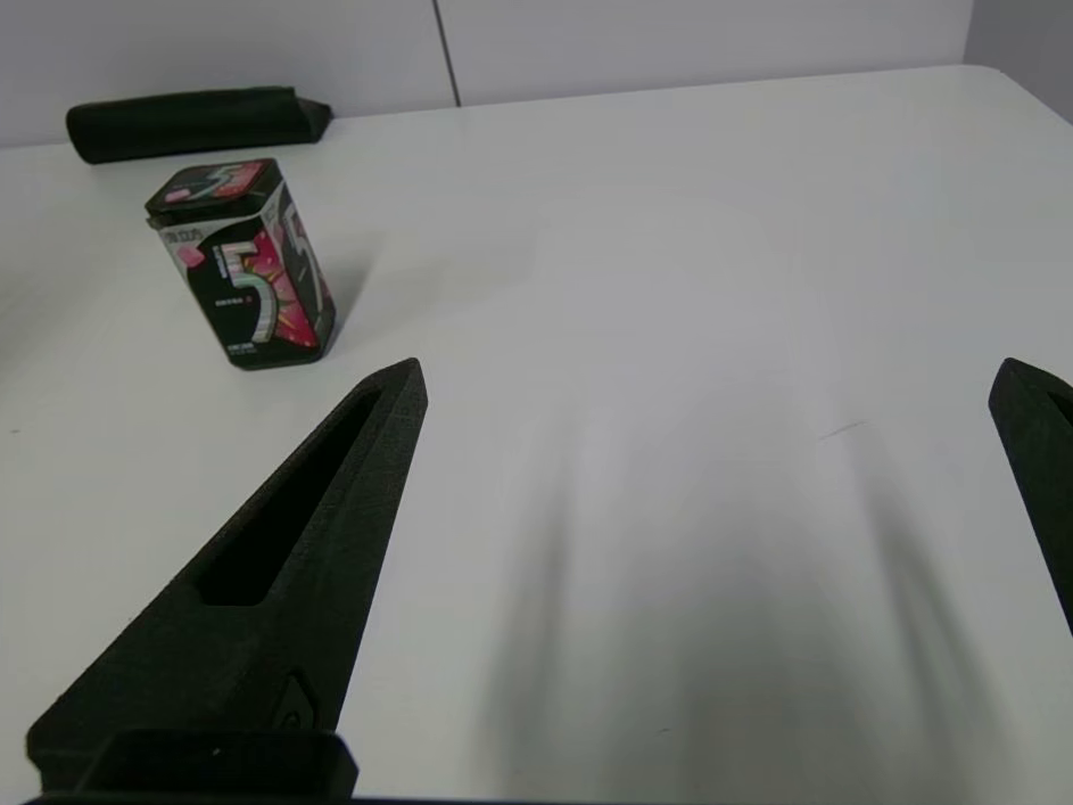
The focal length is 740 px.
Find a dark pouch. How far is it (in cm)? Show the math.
Pixel: (198, 121)
Opposite edges: (68, 135), (331, 109)
Span in the image = √((331 - 68)² + (135 - 109)²) = 264 px
Real span ≈ 18.1 cm
Distance = focal length · real span / span in the image = 740 · 18.1 / 264 = 50.7 cm
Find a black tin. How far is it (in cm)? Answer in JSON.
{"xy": [241, 265], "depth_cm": 28.6}
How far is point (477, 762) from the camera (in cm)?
18.8
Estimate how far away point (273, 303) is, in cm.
29.9
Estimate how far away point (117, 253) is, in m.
0.412
